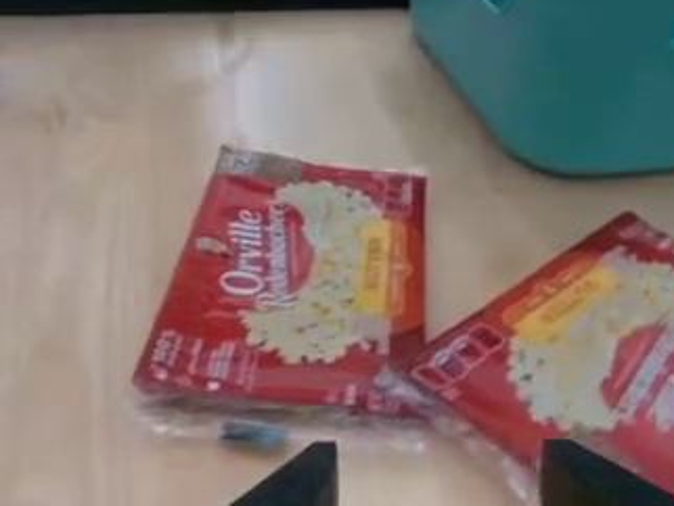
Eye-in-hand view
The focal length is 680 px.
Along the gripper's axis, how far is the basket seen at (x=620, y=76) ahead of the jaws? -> approx. 24.8 centimetres
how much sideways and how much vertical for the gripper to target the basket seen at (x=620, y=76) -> 10.6 centimetres to the right, then 6.5 centimetres up
